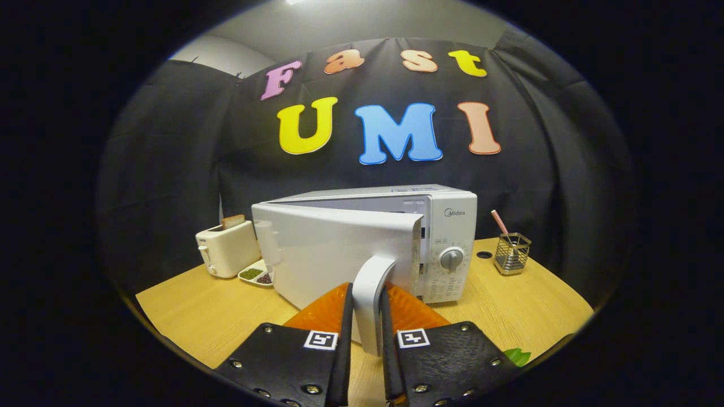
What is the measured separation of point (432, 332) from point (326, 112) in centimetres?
89.7

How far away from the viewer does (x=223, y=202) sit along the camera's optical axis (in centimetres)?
87.3

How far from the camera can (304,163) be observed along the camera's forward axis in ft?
2.537

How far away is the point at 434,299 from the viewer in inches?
11.80

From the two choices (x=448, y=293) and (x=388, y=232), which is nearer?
(x=388, y=232)

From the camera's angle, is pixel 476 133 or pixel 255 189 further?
pixel 255 189

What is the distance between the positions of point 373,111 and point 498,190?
64.6 cm

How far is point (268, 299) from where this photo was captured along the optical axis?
14.15 inches

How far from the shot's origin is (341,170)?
2.460 ft

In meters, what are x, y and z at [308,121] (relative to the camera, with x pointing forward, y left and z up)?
(0.739, 0.273, 0.475)

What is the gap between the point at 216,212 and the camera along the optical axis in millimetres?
842

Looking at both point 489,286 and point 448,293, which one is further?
point 489,286

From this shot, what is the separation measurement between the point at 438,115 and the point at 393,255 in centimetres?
75.6

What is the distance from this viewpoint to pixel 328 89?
2.291ft

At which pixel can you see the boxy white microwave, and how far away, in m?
[453,226], 0.261 m

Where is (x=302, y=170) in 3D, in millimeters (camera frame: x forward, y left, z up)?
(780, 292, 209)

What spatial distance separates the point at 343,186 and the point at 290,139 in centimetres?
37.8

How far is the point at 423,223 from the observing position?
294mm
